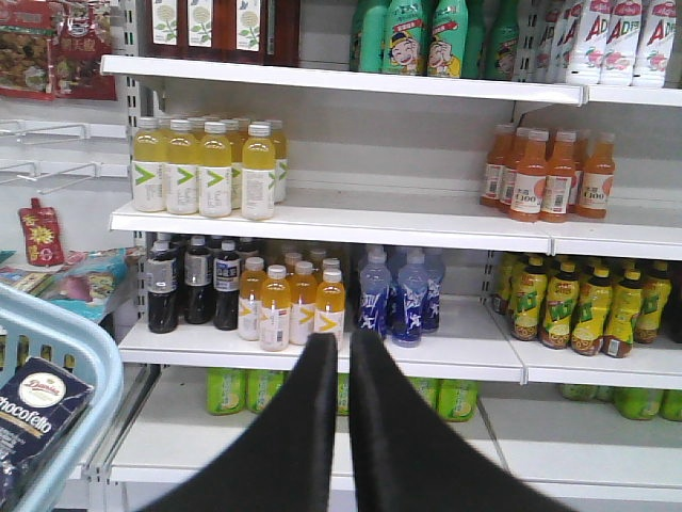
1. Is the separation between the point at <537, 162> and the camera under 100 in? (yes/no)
yes
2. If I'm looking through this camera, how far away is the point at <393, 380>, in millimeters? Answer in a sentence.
The point at <393, 380> lies at roughly 94 mm from the camera.
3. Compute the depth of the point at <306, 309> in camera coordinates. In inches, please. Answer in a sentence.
In this image, the depth of the point at <306, 309> is roughly 44.5 in.
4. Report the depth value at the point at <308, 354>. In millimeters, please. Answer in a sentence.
The point at <308, 354> appears at a camera distance of 105 mm.
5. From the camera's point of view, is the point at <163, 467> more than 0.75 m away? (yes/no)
yes
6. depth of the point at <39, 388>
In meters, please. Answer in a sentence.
In camera coordinates, the point at <39, 388> has a depth of 0.296 m.
